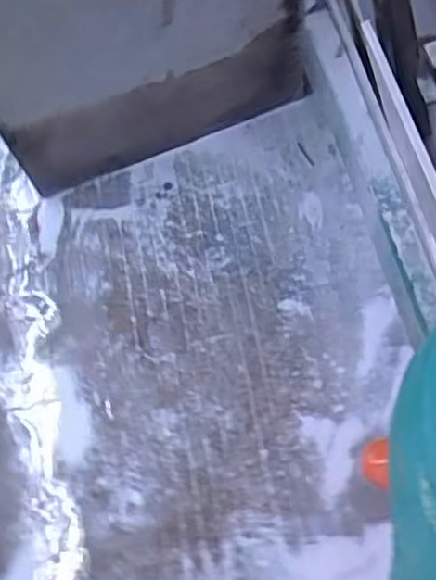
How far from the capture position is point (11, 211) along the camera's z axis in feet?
4.52

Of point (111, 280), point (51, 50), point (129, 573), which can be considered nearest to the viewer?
point (51, 50)

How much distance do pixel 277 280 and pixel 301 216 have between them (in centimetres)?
12.9

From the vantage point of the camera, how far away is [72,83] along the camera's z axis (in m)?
1.10

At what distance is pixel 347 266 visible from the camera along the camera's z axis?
1306mm

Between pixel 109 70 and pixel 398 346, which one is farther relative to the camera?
pixel 398 346

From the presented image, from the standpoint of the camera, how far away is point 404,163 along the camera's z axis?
0.98 metres

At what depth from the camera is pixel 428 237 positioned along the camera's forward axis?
998mm

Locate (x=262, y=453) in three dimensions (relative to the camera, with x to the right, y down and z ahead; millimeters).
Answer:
(72, 261, 1205)

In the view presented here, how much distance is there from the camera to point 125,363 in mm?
1270

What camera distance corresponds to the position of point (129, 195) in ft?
4.51

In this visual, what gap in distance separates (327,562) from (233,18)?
0.85 meters

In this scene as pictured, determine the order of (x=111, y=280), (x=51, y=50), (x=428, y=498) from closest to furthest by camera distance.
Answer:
(x=428, y=498), (x=51, y=50), (x=111, y=280)

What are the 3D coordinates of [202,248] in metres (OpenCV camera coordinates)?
(-0.028, -0.076, 1.330)

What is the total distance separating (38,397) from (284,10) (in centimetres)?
77.1

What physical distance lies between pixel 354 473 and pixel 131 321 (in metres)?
0.45

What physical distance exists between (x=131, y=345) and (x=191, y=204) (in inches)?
11.24

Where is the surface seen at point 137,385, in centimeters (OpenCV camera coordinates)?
(-13.6, 16.1, 125.6)

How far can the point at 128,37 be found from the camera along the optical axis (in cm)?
107.0

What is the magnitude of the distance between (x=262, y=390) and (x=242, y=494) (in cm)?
16.6

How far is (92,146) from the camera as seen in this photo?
1290 mm

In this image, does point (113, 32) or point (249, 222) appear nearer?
point (113, 32)

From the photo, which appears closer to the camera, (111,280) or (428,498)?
(428,498)
